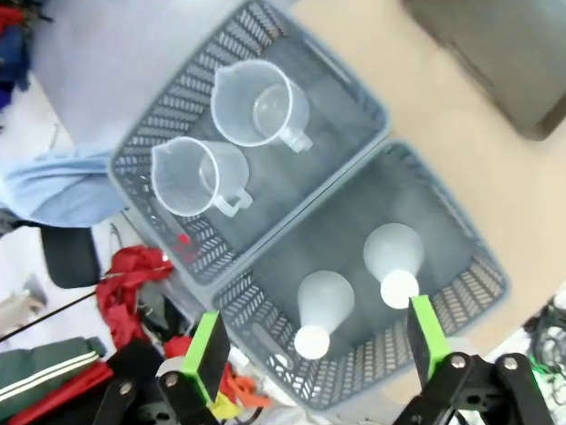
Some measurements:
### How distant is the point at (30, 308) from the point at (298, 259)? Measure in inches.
As the crow flies, the point at (298, 259) to the point at (30, 308) is 108.5 in.

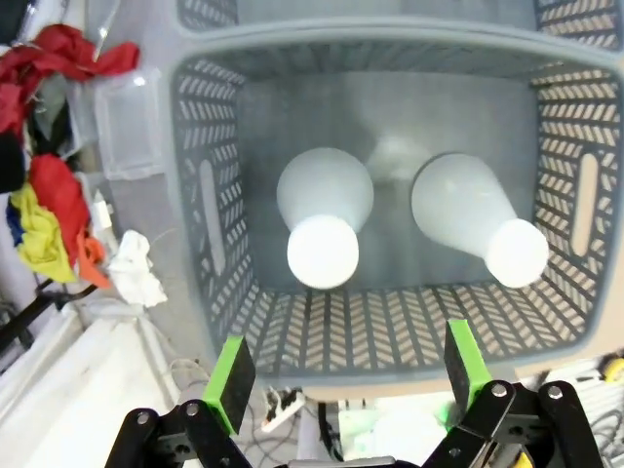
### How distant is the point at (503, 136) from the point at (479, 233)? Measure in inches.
As the crow flies, the point at (479, 233) to the point at (503, 136) is 5.6 in.

